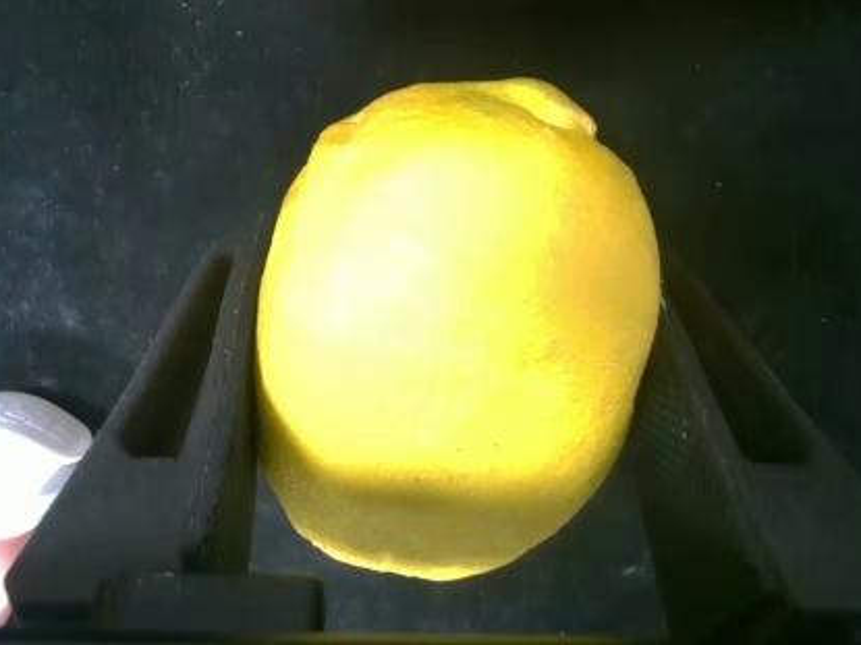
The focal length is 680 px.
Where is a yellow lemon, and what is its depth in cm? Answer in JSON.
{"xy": [457, 324], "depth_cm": 8.5}
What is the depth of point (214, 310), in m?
0.110
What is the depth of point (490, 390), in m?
0.087
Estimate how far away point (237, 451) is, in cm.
9.3
